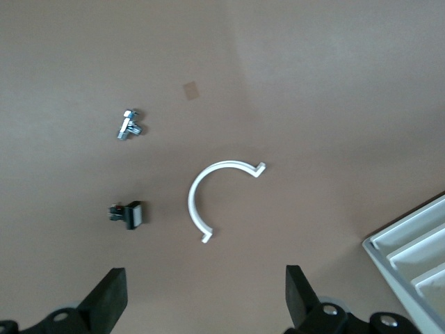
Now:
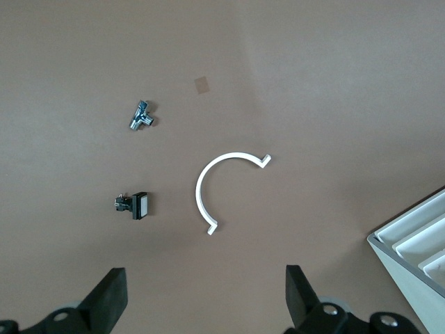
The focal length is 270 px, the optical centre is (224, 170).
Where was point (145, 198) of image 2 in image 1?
[138, 209]
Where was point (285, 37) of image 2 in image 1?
[280, 36]
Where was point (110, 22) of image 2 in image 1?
[89, 24]
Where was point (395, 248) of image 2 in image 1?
[390, 258]
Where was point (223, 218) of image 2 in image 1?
[218, 225]
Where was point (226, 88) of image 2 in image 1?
[217, 94]
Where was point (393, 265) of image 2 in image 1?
[387, 273]
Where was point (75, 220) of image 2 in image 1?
[70, 230]
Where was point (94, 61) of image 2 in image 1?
[75, 68]
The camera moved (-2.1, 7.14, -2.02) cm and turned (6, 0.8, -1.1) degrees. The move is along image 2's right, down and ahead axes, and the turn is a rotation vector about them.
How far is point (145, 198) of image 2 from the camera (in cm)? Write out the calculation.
Match in image 1: (138, 209)
Lens distortion: small
With the camera's turn undone = (138, 209) rotated by (-6, -0.8, 1.1) degrees = (131, 237)
Disparity in y = 237 − 198 = 39 px
Pixels from centre = 237 − 170 = 67 px
Depth = (focal length × move down − pixels from centre × move ahead) ÷ disparity = (270 × 7.14 − 67 × (-2.02)) ÷ 39 = (1927.8 − (-135.34)) ÷ 39 = 2063.14 ÷ 39 = 52.9 cm
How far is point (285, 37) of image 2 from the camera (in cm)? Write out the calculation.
Match in image 1: (280, 36)
Lens distortion: small
With the camera's turn undone = (280, 36) rotated by (-6, -0.8, 1.1) degrees = (276, 71)
Disparity in y = 71 − 37 = 34 px
Pixels from centre = 71 − 170 = -99 px
Depth = (focal length × move down − pixels from centre × move ahead) ÷ disparity = (270 × 7.14 − (-99) × (-2.02)) ÷ 34 = (1927.8 − 199.98) ÷ 34 = 1727.82 ÷ 34 = 50.8 cm
